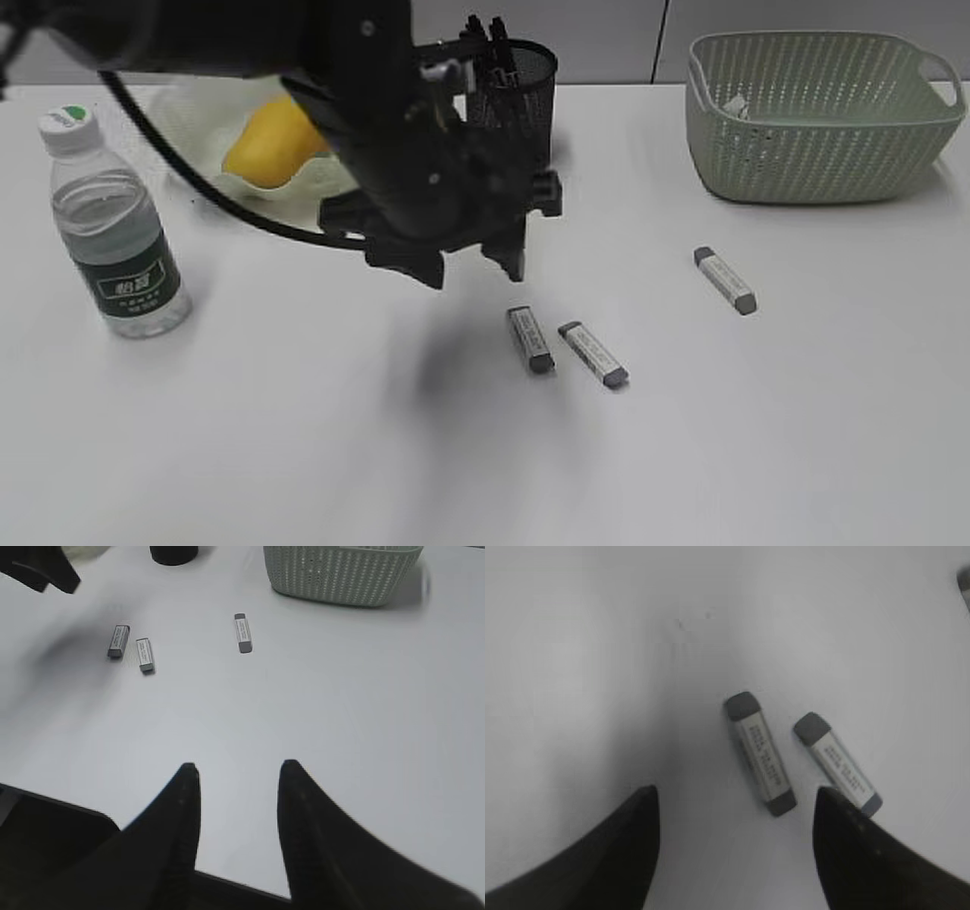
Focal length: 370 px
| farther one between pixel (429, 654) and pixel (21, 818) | pixel (21, 818) |
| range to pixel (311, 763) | 362 millimetres |
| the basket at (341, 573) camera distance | 453 millimetres |
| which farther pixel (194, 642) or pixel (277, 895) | pixel (194, 642) |
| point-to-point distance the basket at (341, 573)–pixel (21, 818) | 943 millimetres |
